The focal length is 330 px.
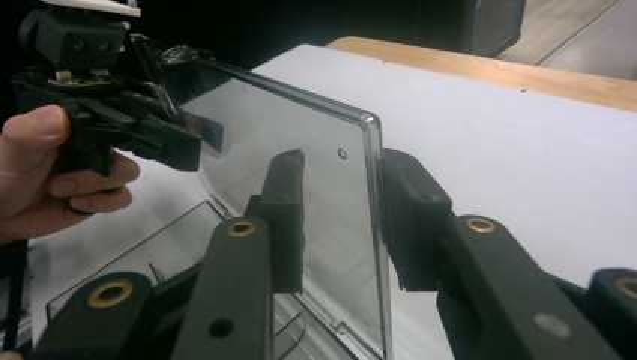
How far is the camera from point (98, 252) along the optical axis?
0.301 m

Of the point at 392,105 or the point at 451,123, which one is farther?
the point at 392,105

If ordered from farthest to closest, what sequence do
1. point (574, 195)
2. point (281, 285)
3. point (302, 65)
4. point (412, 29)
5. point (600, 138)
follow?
point (412, 29) → point (302, 65) → point (600, 138) → point (574, 195) → point (281, 285)

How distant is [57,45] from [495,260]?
0.900 ft

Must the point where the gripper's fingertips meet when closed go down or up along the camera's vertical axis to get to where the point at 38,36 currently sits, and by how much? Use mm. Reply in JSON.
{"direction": "up", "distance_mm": 101}

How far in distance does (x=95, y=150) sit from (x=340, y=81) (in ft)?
1.125

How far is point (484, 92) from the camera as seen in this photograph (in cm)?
37.5

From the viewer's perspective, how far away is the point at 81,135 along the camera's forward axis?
192 millimetres

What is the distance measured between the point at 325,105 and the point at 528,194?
23.6 centimetres

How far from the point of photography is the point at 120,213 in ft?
1.108

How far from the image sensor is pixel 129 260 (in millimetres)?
231

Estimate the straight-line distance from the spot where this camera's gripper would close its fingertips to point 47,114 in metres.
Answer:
0.179

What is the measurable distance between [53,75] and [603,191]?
0.404m

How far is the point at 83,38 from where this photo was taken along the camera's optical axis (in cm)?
22.2

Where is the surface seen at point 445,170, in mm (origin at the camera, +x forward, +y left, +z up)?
(293, -115, 8)

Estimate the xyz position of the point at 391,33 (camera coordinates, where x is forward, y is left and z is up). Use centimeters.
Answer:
(130.2, -29.4, 58.5)

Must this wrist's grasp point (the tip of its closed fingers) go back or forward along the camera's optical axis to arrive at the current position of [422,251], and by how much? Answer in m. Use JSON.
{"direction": "back", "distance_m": 0.033}

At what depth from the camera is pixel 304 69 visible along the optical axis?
0.532m

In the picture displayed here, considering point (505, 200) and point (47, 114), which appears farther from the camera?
point (505, 200)

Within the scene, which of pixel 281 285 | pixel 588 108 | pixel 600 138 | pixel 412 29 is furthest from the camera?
pixel 412 29

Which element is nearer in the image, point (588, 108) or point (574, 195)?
point (574, 195)

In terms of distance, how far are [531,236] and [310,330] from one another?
0.543 feet

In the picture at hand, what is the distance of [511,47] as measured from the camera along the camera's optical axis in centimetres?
182.2

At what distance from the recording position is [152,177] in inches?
14.88

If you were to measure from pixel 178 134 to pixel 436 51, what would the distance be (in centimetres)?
46.5

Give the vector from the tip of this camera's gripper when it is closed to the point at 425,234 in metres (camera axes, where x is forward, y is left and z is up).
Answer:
(-0.034, -0.017, -0.007)

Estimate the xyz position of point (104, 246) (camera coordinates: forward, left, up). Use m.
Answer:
(0.305, 0.201, -0.063)
